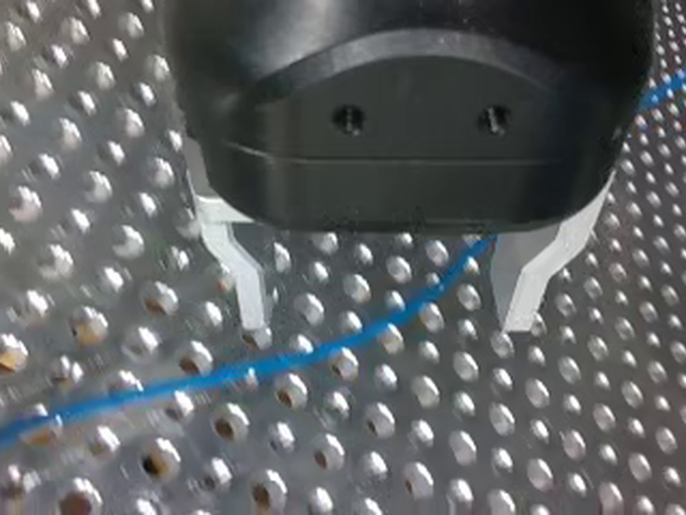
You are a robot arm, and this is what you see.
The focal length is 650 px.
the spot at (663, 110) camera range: 37 cm
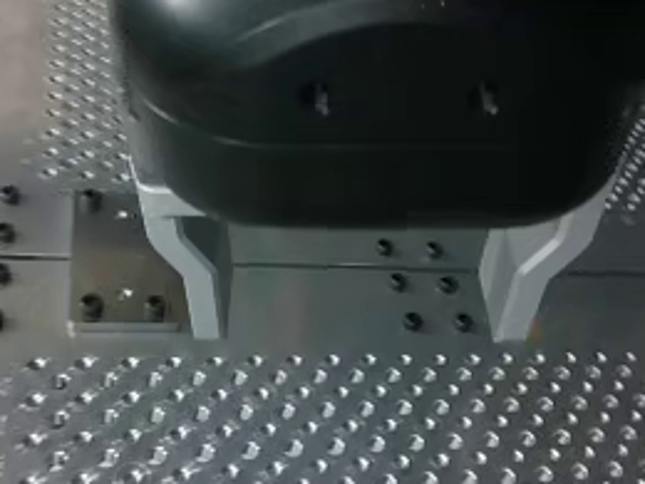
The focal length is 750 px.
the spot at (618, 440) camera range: 38 cm
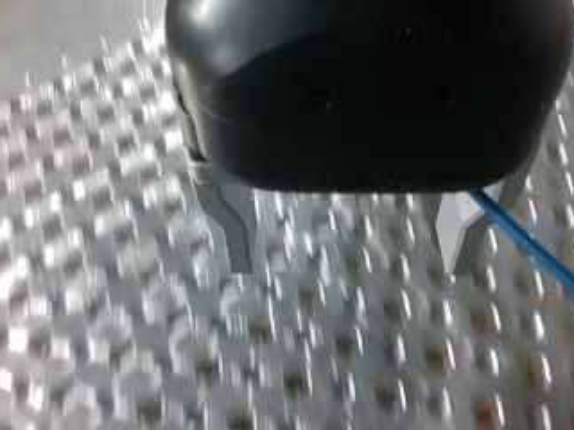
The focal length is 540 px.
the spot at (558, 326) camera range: 17 cm
